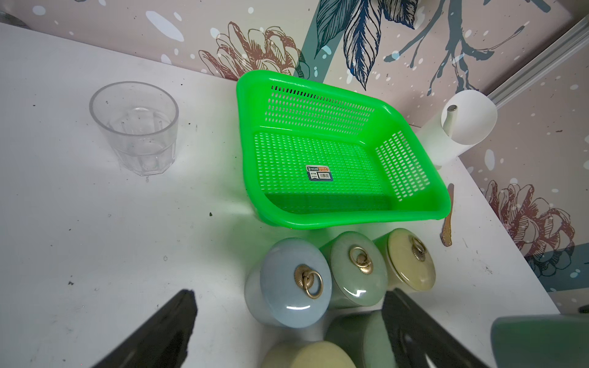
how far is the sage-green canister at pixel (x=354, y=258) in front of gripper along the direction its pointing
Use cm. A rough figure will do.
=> 11
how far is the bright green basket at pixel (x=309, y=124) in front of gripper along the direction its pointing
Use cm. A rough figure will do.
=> 37
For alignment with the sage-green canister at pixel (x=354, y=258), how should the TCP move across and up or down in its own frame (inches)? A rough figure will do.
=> right by 3, down by 4
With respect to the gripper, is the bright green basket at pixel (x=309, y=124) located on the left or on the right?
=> right
